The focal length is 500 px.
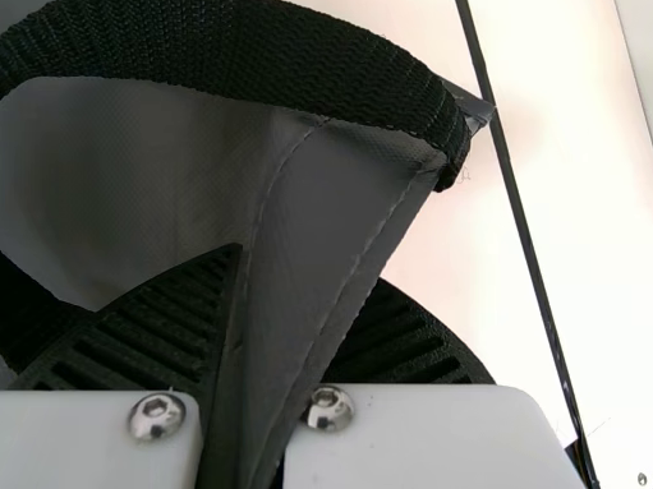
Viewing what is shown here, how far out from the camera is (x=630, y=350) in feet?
1.99

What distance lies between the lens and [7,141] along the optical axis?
0.28 meters

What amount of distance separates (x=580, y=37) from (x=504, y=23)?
14.0cm

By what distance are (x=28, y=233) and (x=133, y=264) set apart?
2.42 inches

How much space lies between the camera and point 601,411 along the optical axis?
56.9 cm

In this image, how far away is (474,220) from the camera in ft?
1.61

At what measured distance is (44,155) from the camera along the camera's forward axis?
0.926ft

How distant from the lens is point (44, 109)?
0.28 m

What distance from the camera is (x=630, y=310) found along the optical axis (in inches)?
24.15

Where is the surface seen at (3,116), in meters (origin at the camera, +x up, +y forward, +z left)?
(0.073, 0.273, 0.186)

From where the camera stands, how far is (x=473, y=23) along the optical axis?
51.2 cm

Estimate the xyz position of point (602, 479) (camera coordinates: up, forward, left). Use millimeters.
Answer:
(-252, 561, -296)

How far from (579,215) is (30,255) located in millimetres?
550

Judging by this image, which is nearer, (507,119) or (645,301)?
(507,119)

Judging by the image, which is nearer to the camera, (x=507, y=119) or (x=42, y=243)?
(x=42, y=243)

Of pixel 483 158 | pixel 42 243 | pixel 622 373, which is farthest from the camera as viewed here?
pixel 622 373

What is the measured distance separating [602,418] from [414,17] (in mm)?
475

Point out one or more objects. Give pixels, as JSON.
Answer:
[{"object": "black handle", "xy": [215, 38]}]
